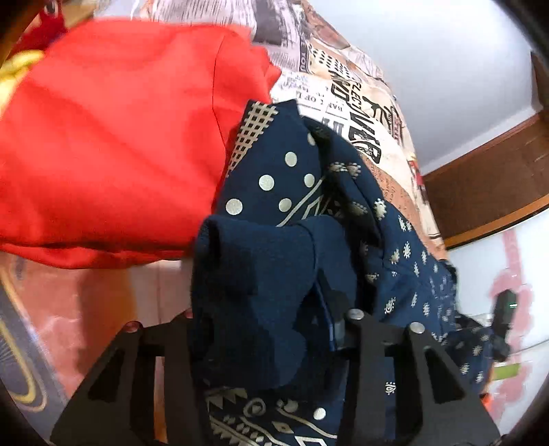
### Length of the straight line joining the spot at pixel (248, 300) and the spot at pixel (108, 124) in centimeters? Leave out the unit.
12.0

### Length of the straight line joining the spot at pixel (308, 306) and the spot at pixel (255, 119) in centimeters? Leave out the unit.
9.4

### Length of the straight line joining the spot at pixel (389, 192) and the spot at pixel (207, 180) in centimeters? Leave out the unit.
18.7

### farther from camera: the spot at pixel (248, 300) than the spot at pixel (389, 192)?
No.

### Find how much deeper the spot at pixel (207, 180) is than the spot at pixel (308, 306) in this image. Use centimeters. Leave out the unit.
2.7

